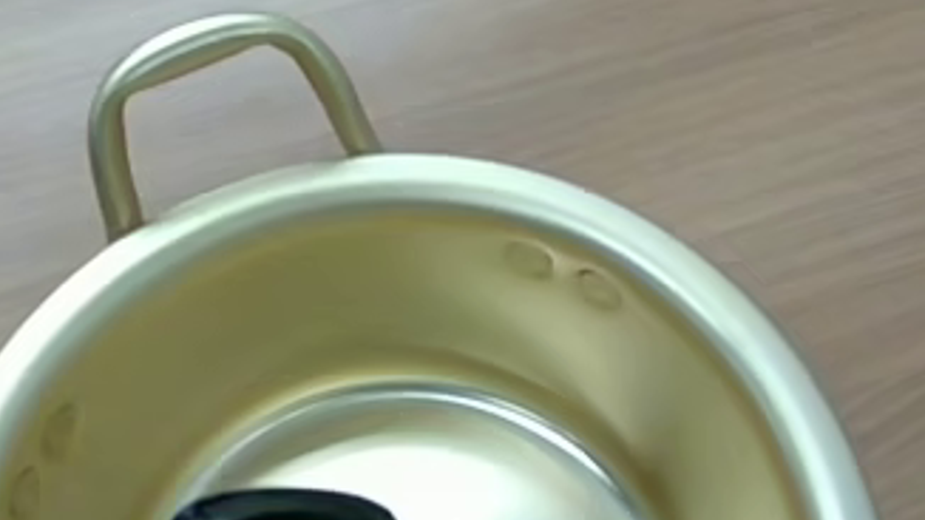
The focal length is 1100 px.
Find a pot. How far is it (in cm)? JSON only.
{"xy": [455, 342], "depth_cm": 24.3}
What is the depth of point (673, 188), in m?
0.300
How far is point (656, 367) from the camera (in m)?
0.216
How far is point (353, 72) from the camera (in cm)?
31.8
